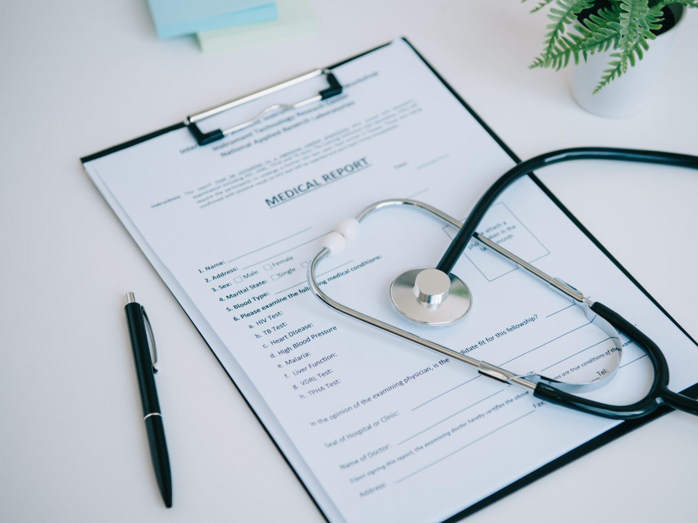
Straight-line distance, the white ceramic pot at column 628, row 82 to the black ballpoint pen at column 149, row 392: 14 in.
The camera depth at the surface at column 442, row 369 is 20 in.
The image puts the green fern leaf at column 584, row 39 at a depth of 22 in.
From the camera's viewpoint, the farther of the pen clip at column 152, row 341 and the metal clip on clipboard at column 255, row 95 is the metal clip on clipboard.
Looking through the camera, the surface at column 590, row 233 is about 22 in away.
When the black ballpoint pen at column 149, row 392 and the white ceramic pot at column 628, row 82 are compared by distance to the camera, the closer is the black ballpoint pen.
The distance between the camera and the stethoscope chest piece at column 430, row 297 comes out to 20 in.
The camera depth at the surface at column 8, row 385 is 20 in.
